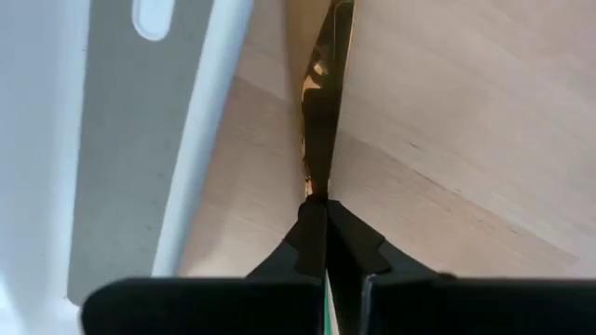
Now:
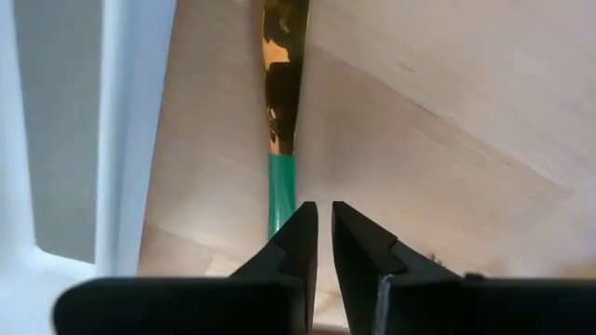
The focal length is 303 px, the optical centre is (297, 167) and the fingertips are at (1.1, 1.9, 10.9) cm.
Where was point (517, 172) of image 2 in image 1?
[522, 238]
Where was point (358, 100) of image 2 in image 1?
[374, 173]
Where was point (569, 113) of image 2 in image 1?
[566, 186]
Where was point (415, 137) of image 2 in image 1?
[425, 204]
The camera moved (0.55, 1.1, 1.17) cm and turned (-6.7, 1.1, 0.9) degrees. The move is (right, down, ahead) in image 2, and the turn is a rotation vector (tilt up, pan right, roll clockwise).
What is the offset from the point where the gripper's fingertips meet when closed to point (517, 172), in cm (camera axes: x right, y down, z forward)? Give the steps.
Same point in image 1: (522, 238)
Lens distortion: small
With the camera's turn undone = (522, 238) rotated by (6.7, -1.1, -0.9) degrees = (510, 197)
Parallax in y = 197 - 172 = 25 px
Pixels from centre = 197 - 167 = 30 px
Depth = (focal length * move down - pixels from centre * move ahead) / parallax = (303 * 1.1 - 30 * 1.17) / 25 = (333.3 - 35.1) / 25 = 298.2 / 25 = 11.9 cm
Right of the camera ≈ 8.8 cm
Down from the camera ≈ 0.2 cm
Offset = (right, down, depth) - fingertips = (8.8, 0.2, 11.9) - (1.1, 1.9, 10.9) = (7.7, -1.7, 1.0) cm
Between the fingers? no
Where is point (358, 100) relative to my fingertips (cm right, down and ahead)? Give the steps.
Same point in image 1: (374, 173)
Lens distortion: small
With the camera's turn undone = (374, 173) rotated by (6.7, -1.1, -0.9) degrees = (368, 136)
Parallax in y = 136 - 100 = 36 px
Pixels from centre = 136 - 167 = -31 px
Depth = (focal length * move down - pixels from centre * move ahead) / parallax = (303 * 1.1 - (-31) * 1.17) / 36 = (333.3 - (-36.27)) / 36 = 369.57 / 36 = 10.3 cm
Right of the camera = (x - centre x) * depth / focal length = (358 - 297) * 10.3 / 303 = 2.1 cm
Down from the camera = (y - centre y) * depth / focal length = (100 - 167) * 10.3 / 303 = -2.3 cm
Offset = (right, down, depth) - fingertips = (2.1, -2.3, 10.3) - (1.1, 1.9, 10.9) = (1.0, -4.2, -0.6) cm
Between the fingers? no
